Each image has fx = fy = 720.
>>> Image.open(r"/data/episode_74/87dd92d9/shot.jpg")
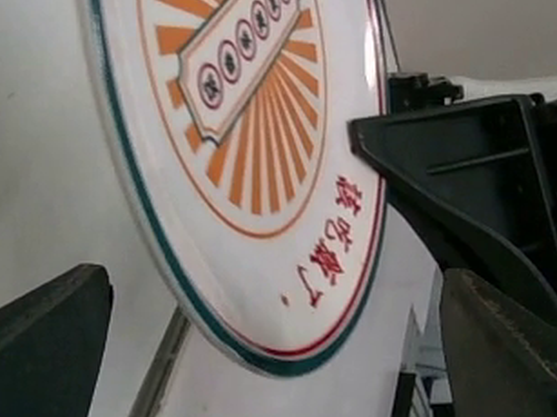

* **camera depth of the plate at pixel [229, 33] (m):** 0.184
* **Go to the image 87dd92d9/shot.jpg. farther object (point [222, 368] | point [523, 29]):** point [523, 29]
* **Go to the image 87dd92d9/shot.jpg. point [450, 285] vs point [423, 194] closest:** point [450, 285]
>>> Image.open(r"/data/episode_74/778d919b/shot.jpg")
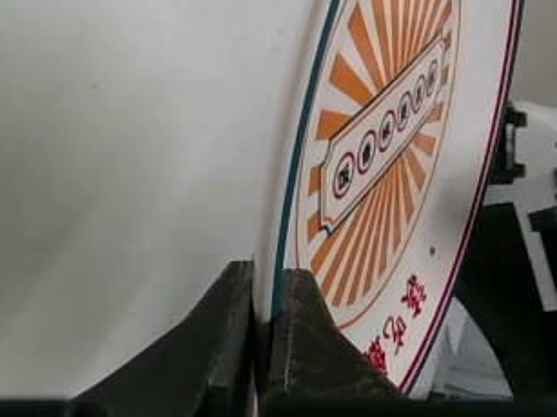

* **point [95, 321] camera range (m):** 0.382
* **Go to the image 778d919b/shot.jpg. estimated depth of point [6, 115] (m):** 0.320
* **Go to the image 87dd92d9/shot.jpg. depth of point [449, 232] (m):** 0.285
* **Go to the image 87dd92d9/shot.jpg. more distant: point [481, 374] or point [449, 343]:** point [449, 343]
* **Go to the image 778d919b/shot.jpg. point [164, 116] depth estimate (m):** 0.422
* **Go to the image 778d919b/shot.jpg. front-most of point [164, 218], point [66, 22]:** point [66, 22]
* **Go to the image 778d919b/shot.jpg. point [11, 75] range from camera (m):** 0.321
